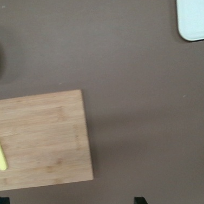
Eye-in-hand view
Q: Measure the gap from the fingertips to the wooden cutting board at (x=27, y=139).
[A] 3.068 meters [B] 0.391 meters [C] 0.776 meters [D] 1.543 meters
A: B
